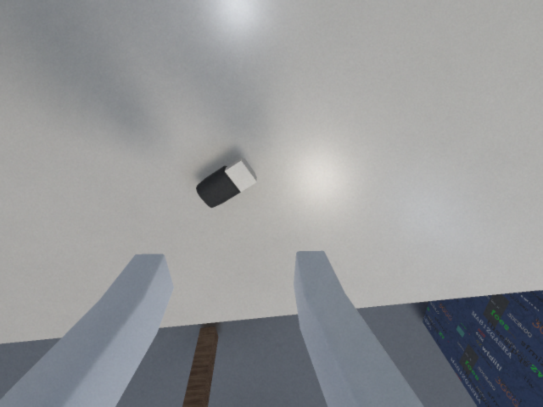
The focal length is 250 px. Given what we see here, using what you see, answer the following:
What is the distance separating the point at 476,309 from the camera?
928mm

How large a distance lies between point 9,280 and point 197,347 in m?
1.18

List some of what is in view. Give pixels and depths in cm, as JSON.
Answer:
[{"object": "plug", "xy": [226, 182], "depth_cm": 13.0}]

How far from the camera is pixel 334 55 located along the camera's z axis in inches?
4.59

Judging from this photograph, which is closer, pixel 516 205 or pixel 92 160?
pixel 92 160

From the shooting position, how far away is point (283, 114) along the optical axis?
128mm

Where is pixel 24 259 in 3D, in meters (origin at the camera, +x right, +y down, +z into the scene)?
(-0.167, 0.038, 0.166)

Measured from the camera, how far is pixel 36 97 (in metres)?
0.12

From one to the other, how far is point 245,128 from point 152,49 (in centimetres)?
5.4

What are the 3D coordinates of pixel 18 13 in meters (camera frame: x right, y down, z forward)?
(-0.107, -0.081, 0.104)

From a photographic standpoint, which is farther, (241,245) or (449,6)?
(241,245)

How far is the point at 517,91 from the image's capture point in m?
0.13

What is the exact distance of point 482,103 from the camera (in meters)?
0.13

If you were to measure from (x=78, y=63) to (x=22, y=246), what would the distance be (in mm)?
128

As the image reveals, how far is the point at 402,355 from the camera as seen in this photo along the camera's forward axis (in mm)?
1455

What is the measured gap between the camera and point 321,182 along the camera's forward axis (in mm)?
148

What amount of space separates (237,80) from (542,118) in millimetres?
167

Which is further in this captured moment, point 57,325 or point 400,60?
point 57,325
